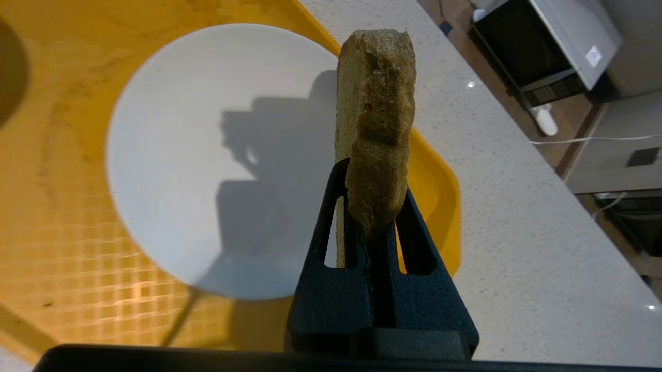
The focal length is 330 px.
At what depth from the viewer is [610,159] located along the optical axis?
1.457 metres

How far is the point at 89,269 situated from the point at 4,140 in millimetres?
94

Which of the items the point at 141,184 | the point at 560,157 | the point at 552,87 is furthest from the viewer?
the point at 560,157

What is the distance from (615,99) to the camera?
1.698 meters

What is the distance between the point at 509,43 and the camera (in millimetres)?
1413

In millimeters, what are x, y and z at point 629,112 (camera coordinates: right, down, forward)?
(1421, -363, 1568)

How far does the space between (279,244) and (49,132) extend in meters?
0.164

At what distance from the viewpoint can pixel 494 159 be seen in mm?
353

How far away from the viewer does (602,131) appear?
1.616 meters

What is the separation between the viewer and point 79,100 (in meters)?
0.217

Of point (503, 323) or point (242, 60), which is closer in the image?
point (242, 60)

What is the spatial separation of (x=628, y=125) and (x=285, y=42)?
1.902 m

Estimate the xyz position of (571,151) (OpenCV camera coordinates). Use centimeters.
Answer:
(121.8, -18.9, 167.3)

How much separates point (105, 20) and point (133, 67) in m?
0.035

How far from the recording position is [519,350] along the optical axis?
1.143ft

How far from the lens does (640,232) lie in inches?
66.70

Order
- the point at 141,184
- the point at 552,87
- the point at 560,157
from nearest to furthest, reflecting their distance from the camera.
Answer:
the point at 141,184, the point at 552,87, the point at 560,157

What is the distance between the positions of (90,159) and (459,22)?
165.0cm

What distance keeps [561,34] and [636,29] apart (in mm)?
418

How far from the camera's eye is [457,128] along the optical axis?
338mm

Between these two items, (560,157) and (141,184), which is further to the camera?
(560,157)

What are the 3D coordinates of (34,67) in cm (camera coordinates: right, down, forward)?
(-19.0, -7.7, 20.9)

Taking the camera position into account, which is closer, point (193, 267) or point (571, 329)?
point (193, 267)
